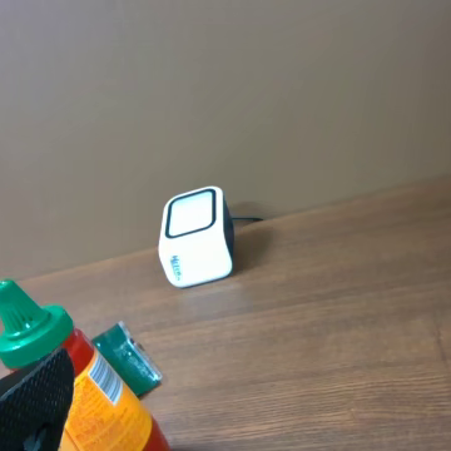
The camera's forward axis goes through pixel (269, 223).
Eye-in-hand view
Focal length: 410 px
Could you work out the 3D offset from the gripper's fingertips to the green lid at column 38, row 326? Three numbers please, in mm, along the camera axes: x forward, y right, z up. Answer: (124, -125, -21)
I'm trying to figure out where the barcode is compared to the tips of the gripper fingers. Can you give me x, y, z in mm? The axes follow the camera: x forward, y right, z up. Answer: (156, -102, -60)
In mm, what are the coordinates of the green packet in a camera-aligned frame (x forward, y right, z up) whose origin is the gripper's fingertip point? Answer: (338, -158, -100)
